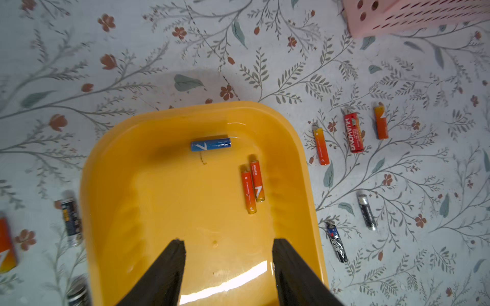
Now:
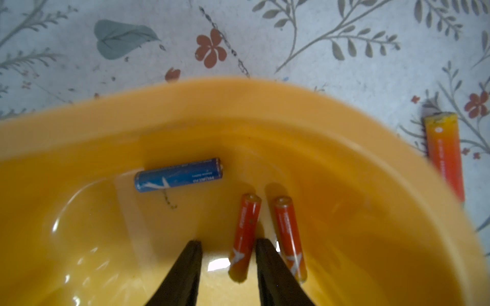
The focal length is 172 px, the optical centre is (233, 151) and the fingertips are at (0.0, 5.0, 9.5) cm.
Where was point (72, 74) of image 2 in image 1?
[160, 95]
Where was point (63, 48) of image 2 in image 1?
[157, 83]
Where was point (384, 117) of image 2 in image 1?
[298, 128]
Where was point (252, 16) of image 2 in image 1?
[244, 82]
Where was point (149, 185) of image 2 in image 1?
[198, 145]
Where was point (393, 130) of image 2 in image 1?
[301, 134]
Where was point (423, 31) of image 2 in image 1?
[309, 96]
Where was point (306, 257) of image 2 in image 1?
[265, 189]
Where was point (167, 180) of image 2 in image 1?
[206, 145]
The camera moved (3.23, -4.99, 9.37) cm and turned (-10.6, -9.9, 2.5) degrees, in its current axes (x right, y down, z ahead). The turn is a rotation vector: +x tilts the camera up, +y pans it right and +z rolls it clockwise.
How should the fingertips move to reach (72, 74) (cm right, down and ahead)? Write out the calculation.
In image 1: (160, 95)
Lens distortion: small
With the camera's turn undone = (160, 95) rotated by (10.6, 9.9, -2.5) degrees = (186, 64)
Parallax in x = 186 - 72 = 114 px
Pixels from centre = 186 - 233 = -47 px
Depth = (focal length * move right - pixels from centre * move ahead) / parallax = (172 * 3.23 - (-47) * 9.37) / 114 = (555.56 - (-440.39)) / 114 = 995.95 / 114 = 8.7 cm
Right of the camera ~ -8.2 cm
Down from the camera ~ -3.7 cm
Offset = (right, down, depth) - fingertips = (-8.2, -3.7, 8.7) - (0.0, 5.0, 9.5) = (-8.2, -8.7, -0.8) cm
Would closing now pinch that exact spot? no
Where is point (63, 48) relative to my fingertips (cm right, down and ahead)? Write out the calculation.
In image 1: (157, 83)
Lens distortion: small
With the camera's turn undone = (157, 83) rotated by (10.6, 9.9, -2.5) degrees = (182, 52)
Parallax in x = 182 - 63 = 119 px
Pixels from centre = 182 - 233 = -51 px
Depth = (focal length * move right - pixels from centre * move ahead) / parallax = (172 * 3.23 - (-51) * 9.37) / 119 = (555.56 - (-477.87)) / 119 = 1033.43 / 119 = 8.7 cm
Right of the camera ~ -8.6 cm
Down from the camera ~ -4.9 cm
Offset = (right, down, depth) - fingertips = (-8.6, -4.9, 8.7) - (0.0, 5.0, 9.5) = (-8.6, -9.9, -0.8) cm
Would closing now pinch that exact spot? no
